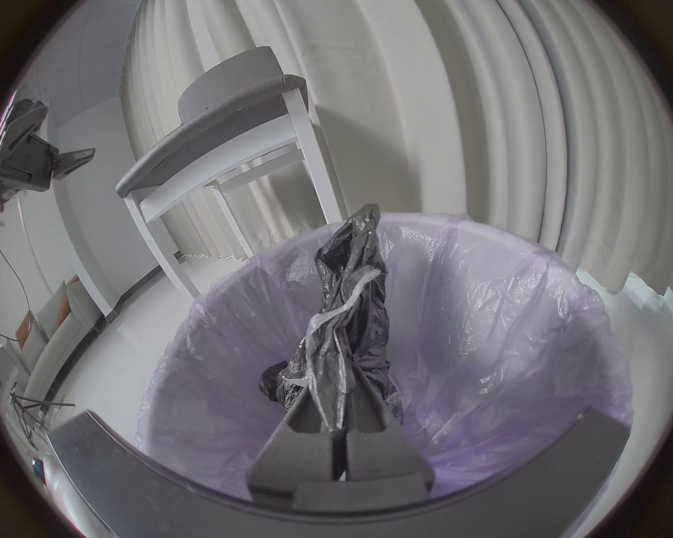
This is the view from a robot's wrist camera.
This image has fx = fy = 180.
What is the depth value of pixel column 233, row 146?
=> 0.209 m.
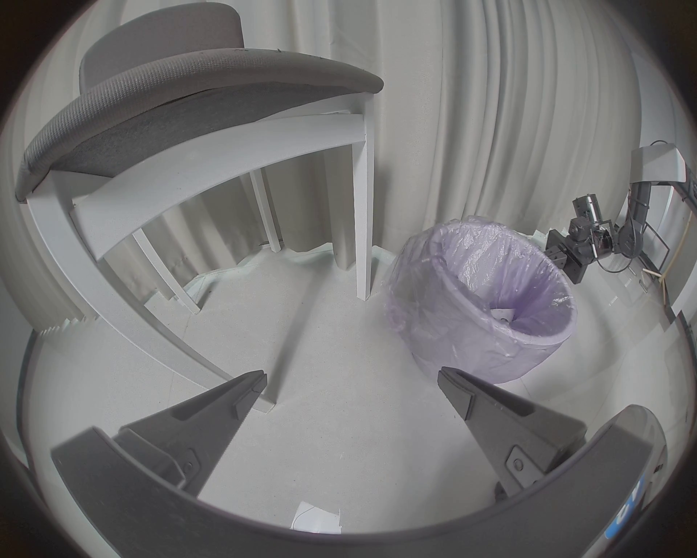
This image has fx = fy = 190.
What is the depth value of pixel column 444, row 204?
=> 0.499 m.
